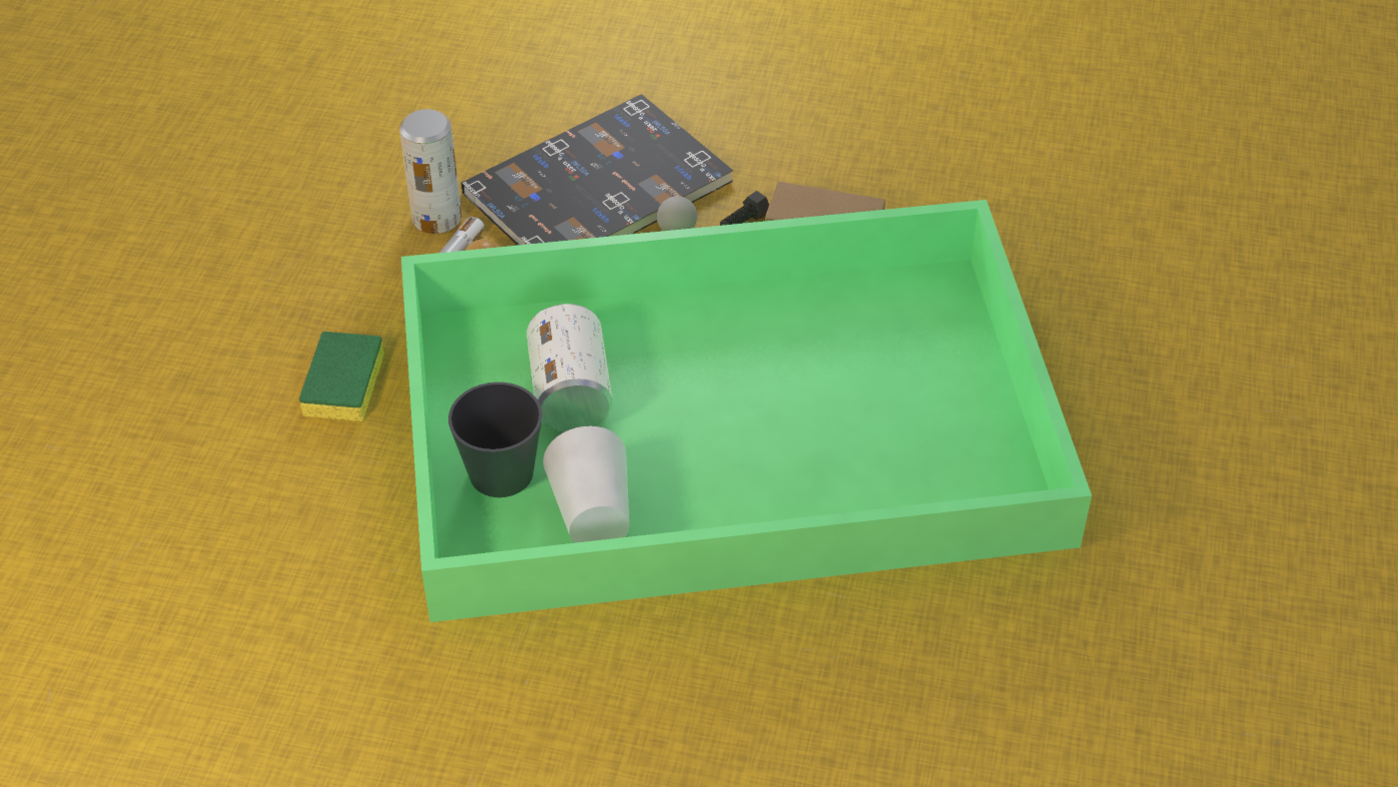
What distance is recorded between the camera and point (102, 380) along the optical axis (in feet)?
6.656

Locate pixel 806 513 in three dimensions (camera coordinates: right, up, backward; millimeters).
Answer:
(101, -113, -1909)

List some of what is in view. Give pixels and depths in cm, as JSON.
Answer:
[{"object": "ball", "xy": [676, 214], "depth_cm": 213.9}]

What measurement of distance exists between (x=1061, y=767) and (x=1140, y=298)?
584 millimetres

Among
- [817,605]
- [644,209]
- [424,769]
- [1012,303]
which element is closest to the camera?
[424,769]

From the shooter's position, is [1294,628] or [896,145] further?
[896,145]

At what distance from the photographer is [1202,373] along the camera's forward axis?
2.036 m

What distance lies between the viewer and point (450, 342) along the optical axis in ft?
6.761

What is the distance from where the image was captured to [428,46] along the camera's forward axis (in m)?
2.392

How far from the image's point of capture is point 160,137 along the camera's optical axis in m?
2.280

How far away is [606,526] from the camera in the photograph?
1833 mm

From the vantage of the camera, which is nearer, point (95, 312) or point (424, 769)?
point (424, 769)

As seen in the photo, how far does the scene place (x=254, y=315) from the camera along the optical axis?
2091mm

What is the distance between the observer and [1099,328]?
2.079 metres

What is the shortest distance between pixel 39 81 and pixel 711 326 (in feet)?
2.848

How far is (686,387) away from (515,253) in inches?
8.63

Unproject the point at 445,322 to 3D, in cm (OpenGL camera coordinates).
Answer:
(-25.8, 7.3, -208.0)

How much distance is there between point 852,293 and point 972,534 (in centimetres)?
36.0
